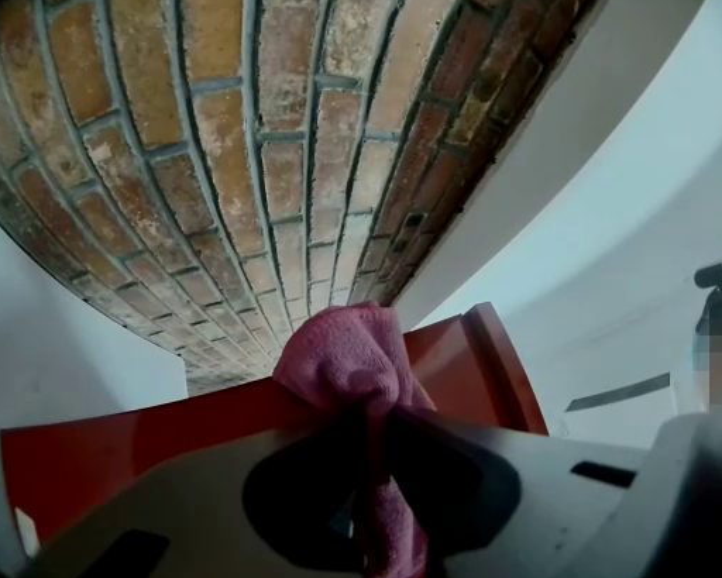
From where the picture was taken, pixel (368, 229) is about 0.38 m away.
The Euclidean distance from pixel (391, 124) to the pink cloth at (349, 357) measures 0.26 m.
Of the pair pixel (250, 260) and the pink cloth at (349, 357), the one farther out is pixel (250, 260).
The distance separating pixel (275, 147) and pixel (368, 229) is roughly 0.21 m.
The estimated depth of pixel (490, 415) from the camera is 0.13 m.
